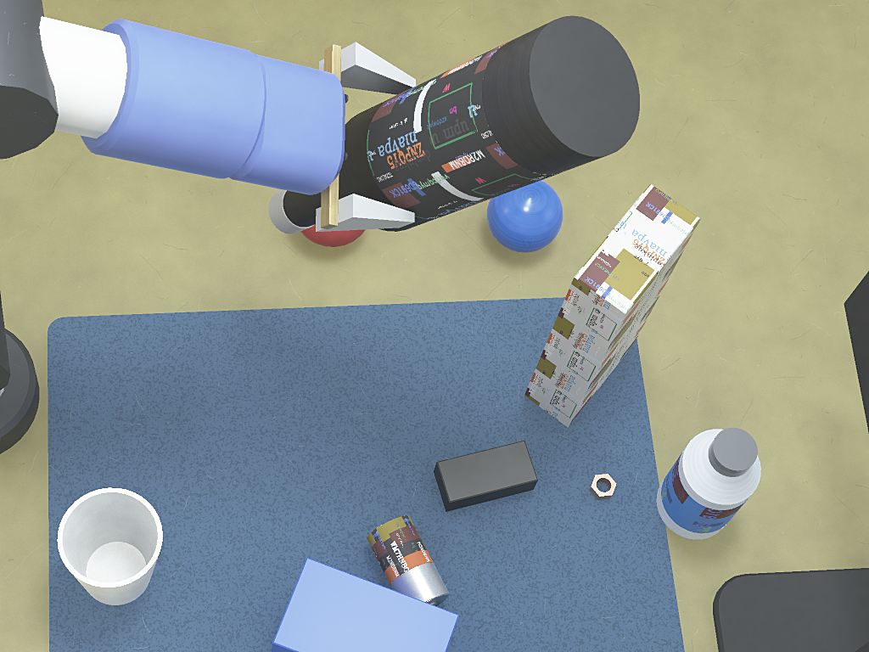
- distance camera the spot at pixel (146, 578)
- 3.7 feet.
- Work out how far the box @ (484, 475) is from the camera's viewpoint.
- 4.0 feet.
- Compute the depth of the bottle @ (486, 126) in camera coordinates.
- 3.1 feet.
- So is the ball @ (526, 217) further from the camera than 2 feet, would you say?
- Yes.
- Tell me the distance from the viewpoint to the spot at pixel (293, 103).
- 3.2 feet.
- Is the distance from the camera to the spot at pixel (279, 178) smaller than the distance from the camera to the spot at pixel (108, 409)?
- Yes.
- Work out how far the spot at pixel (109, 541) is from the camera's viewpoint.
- 3.9 feet.
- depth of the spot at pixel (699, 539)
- 4.1 feet.
